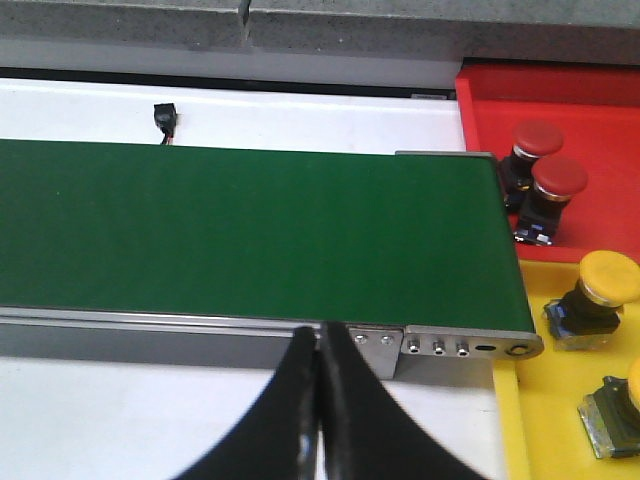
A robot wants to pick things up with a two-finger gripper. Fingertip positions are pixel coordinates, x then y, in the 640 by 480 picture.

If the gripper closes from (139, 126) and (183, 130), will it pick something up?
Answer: No

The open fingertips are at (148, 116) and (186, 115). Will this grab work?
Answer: Yes

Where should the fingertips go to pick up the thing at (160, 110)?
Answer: [[144, 119], [187, 124]]

